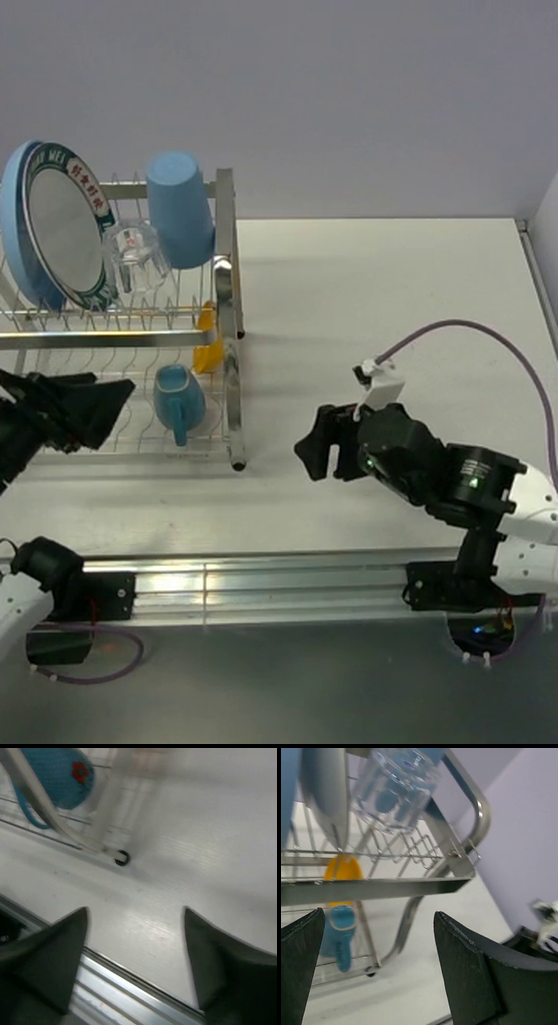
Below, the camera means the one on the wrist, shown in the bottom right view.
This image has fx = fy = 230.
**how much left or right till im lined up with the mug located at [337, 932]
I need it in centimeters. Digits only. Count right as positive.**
-8.0

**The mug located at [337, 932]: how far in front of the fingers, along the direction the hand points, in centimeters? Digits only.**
10.2

